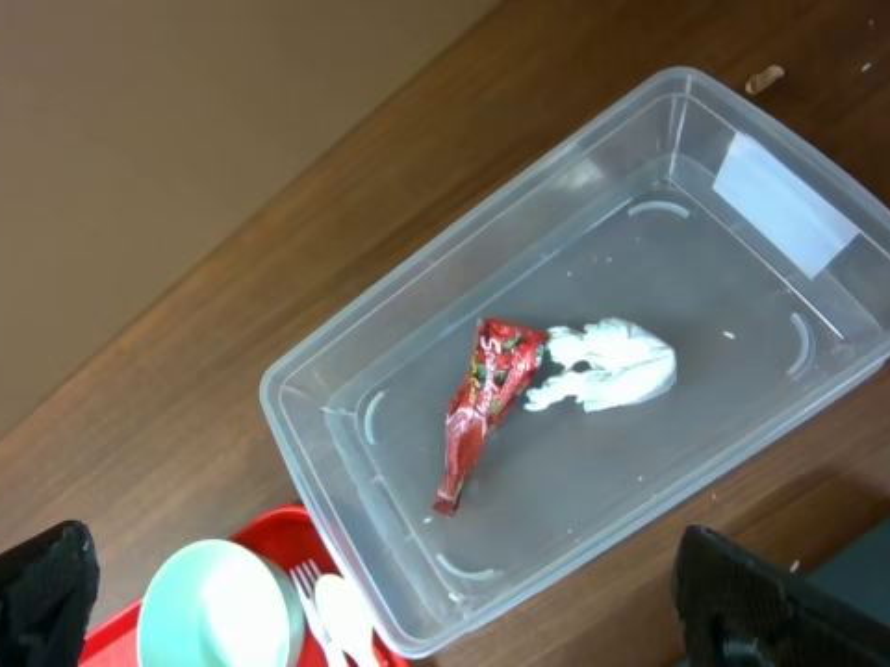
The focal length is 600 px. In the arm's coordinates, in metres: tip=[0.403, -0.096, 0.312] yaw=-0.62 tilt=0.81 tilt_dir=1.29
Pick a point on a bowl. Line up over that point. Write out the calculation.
Bowl: at (223, 612)
Going straight down, the gripper lands at: (552, 538)
Gap right in the image ≈ -0.234 m
Gap up in the image ≈ -0.051 m
Image right, in the arm's axes = (cos(yaw), sin(yaw)) = (cos(-0.62), sin(-0.62)) = (0.814, -0.581)
Image up, in the arm's axes = (-sin(yaw), cos(yaw)) = (0.581, 0.814)
Move = gap right × image right + gap up × image up = -0.234 × (0.814, -0.581) + (-0.051) × (0.581, 0.814) = (-0.220, 0.094) m
Target = tip + move = (0.403, -0.096) + (-0.220, 0.094) = (0.183, -0.002) m
Length of the move = √((-0.220)² + 0.094²) = 0.239 m
Lined up to begin with (within 0.02 m)? 0.239 ≥ 0.02, so no
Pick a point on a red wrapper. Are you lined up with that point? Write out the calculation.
Red wrapper: at (507, 354)
Going straight down, the gripper lands at: (552, 538)
Gap right in the image ≈ -0.018 m
Gap up in the image ≈ 0.117 m
Image right, in the arm's axes = (cos(yaw), sin(yaw)) = (cos(-0.62), sin(-0.62)) = (0.814, -0.581)
Image up, in the arm's axes = (-sin(yaw), cos(yaw)) = (0.581, 0.814)
Move = gap right × image right + gap up × image up = -0.018 × (0.814, -0.581) + 0.117 × (0.581, 0.814) = (0.053, 0.106) m
Target = tip + move = (0.403, -0.096) + (0.053, 0.106) = (0.456, 0.010) m
Length of the move = √(0.053² + 0.106²) = 0.119 m
Lined up (within 0.02 m)? 0.119 ≥ 0.02, so no
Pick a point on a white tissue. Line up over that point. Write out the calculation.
White tissue: at (631, 377)
Going straight down, the gripper lands at: (552, 538)
Gap right in the image ≈ 0.056 m
Gap up in the image ≈ 0.093 m
Image right, in the arm's axes = (cos(yaw), sin(yaw)) = (cos(-0.62), sin(-0.62)) = (0.814, -0.581)
Image up, in the arm's axes = (-sin(yaw), cos(yaw)) = (0.581, 0.814)
Move = gap right × image right + gap up × image up = 0.056 × (0.814, -0.581) + 0.093 × (0.581, 0.814) = (0.100, 0.043) m
Target = tip + move = (0.403, -0.096) + (0.100, 0.043) = (0.503, -0.053) m
Length of the move = √(0.100² + 0.043²) = 0.109 m
Lined up to begin with (within 0.02 m)? 0.109 ≥ 0.02, so no
